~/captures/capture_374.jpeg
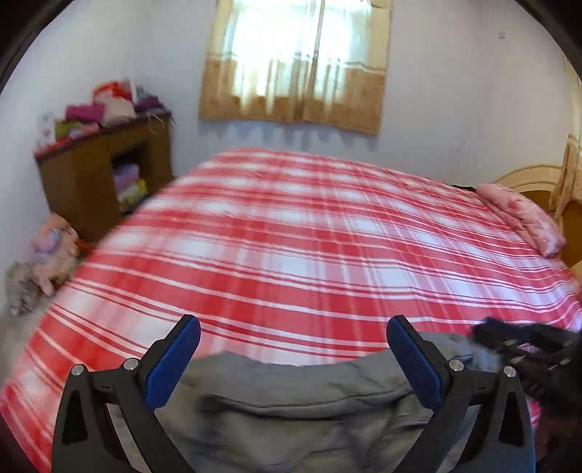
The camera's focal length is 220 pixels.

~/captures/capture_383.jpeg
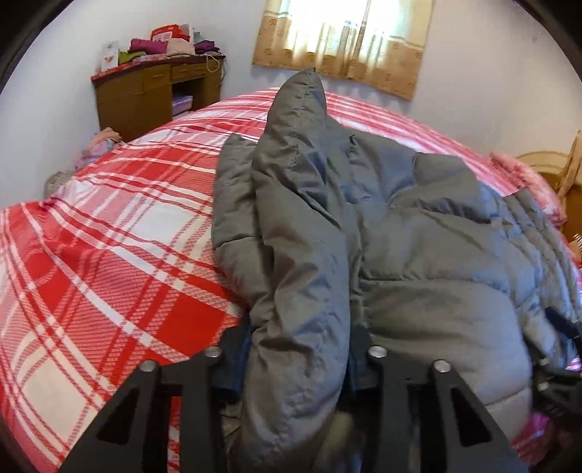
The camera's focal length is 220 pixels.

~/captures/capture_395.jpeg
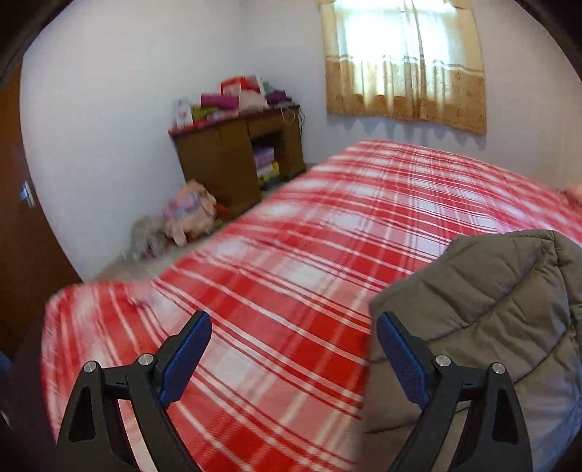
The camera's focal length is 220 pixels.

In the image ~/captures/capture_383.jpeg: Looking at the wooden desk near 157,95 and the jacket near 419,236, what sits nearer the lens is the jacket.
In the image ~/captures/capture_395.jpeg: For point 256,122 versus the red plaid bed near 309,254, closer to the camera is the red plaid bed near 309,254.
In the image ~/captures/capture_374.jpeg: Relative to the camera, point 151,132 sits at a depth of 1381 mm.
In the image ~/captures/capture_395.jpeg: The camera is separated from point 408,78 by 1285 mm.
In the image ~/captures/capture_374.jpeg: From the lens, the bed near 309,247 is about 401 mm away.
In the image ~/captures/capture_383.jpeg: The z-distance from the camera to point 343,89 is 1661 mm.
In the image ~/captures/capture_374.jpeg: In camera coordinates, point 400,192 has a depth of 751 mm.
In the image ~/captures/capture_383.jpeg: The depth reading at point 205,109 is 400 mm.
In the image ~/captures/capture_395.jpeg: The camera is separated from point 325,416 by 178 mm.
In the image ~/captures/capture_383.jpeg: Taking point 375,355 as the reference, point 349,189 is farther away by 73 mm.
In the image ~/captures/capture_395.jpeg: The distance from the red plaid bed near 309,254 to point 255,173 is 1534 mm.
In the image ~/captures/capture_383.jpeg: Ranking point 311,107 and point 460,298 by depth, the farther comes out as point 311,107.
